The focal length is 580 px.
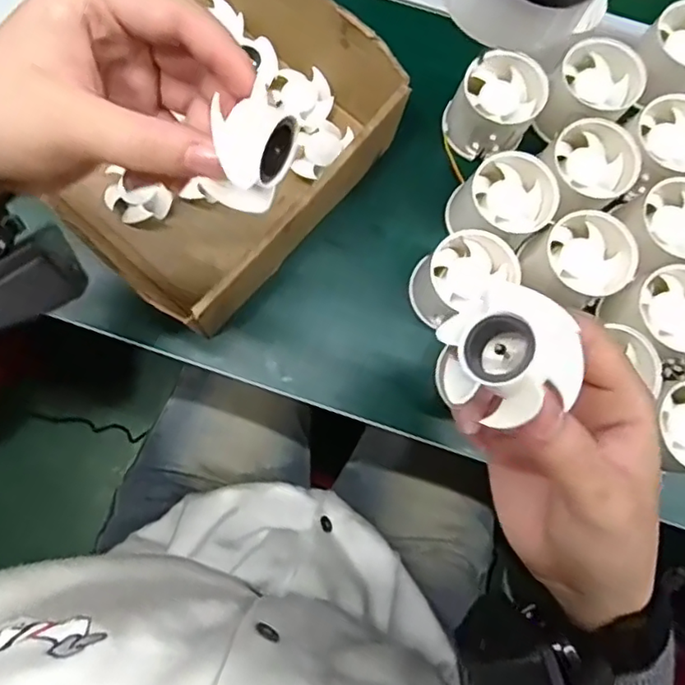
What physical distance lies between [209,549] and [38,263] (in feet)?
1.016

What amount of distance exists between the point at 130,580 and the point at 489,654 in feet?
0.594

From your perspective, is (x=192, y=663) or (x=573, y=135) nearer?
(x=192, y=663)

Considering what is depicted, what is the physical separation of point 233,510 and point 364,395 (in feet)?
0.543

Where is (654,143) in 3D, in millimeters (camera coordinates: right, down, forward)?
(198, -129, 379)

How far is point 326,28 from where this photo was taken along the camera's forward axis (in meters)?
0.353

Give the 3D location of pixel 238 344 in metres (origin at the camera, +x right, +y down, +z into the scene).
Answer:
(-0.069, 0.000, 0.376)

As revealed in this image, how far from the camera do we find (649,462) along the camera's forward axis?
22.4 cm

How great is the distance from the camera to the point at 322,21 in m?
0.351

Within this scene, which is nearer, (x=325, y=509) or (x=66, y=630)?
(x=66, y=630)

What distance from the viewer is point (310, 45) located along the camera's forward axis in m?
0.372

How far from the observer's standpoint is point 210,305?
30.2 centimetres

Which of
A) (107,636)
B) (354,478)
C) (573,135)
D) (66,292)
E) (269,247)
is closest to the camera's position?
(66,292)

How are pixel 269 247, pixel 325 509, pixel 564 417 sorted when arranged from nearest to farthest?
pixel 564 417
pixel 269 247
pixel 325 509

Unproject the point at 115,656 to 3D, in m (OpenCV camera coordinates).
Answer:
(-0.091, 0.123, 0.239)

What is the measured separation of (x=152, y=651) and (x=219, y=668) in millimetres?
28

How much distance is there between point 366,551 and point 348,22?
38.6cm

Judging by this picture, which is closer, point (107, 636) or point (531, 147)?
point (107, 636)

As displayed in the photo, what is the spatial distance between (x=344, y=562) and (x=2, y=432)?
85.6 centimetres

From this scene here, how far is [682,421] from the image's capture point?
1.181 feet

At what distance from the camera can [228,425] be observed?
552 mm

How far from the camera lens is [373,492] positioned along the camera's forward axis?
59.0 centimetres

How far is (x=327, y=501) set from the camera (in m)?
0.502
